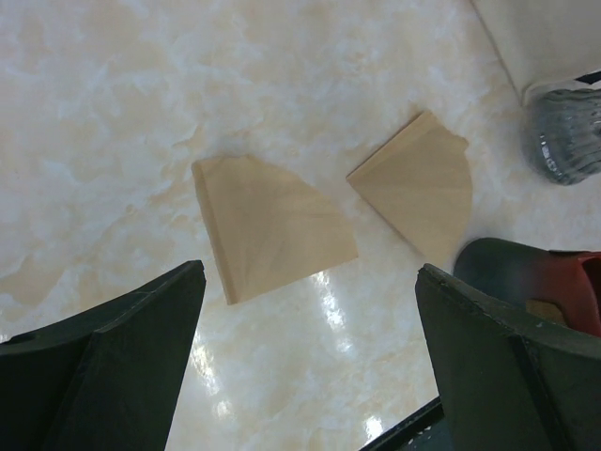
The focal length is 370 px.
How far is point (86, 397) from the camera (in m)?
0.07
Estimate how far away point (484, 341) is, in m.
0.09
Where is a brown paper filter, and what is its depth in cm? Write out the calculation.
Position in the image: (276, 232)
Endpoints: (259, 160), (294, 280)
Size in pixels = √((294 − 259)² + (280 − 160)²) = 125 px
True size ≈ 10.1 cm
Depth = focal length × true size ÷ size in pixels = 370 × 10.1 ÷ 125 = 29.9 cm
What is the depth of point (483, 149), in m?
0.39
